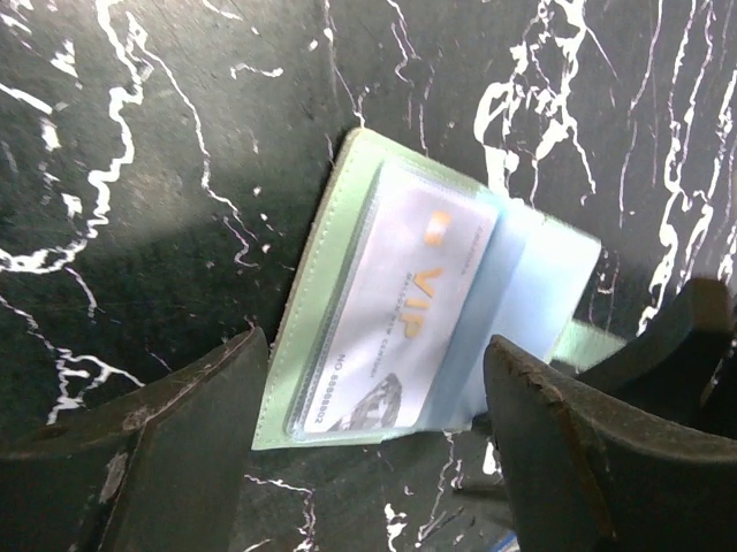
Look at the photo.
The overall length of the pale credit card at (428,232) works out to 9.1 centimeters.
